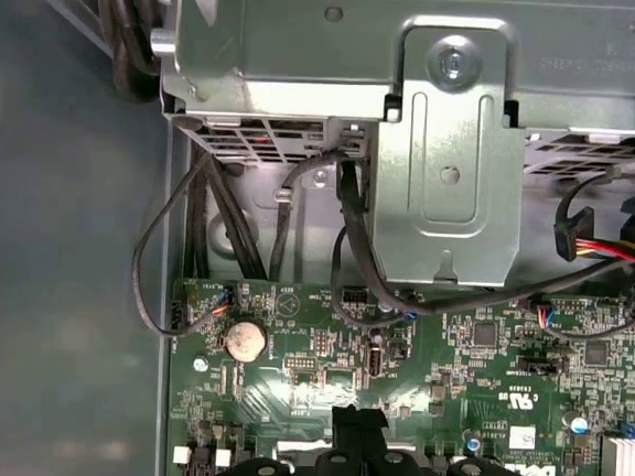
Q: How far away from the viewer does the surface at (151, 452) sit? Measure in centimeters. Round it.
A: 21
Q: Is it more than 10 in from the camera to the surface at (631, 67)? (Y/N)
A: N
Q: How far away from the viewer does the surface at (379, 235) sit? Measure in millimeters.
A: 143
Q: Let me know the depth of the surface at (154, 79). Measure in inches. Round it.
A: 7
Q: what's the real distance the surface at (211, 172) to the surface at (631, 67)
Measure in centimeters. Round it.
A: 18
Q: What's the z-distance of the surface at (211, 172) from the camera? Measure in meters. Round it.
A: 0.23
